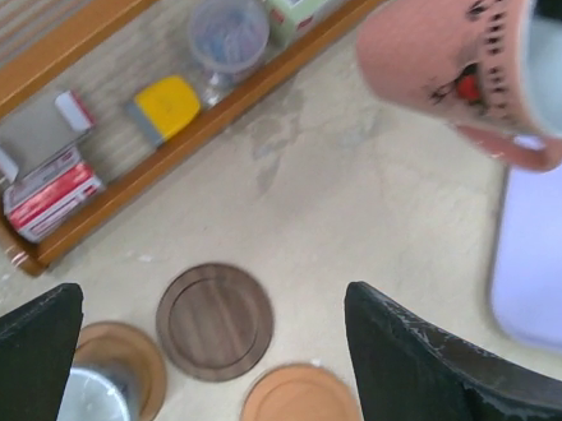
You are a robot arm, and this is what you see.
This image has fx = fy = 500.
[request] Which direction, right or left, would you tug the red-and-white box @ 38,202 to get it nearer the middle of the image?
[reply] Right
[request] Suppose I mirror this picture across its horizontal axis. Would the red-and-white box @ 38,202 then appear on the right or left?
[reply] Left
